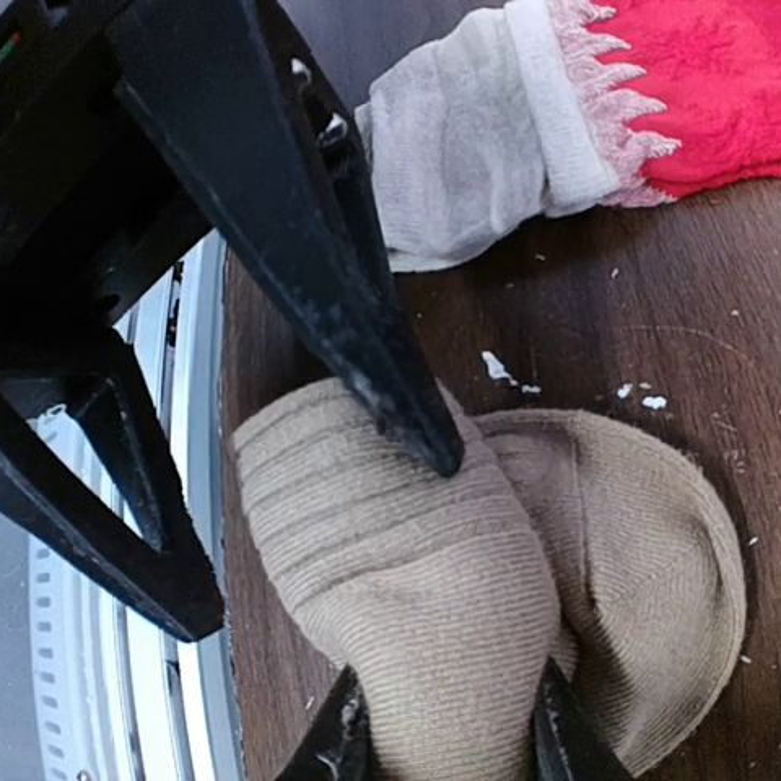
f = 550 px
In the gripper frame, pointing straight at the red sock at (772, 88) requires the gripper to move up.
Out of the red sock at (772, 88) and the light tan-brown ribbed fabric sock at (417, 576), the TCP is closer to the light tan-brown ribbed fabric sock.
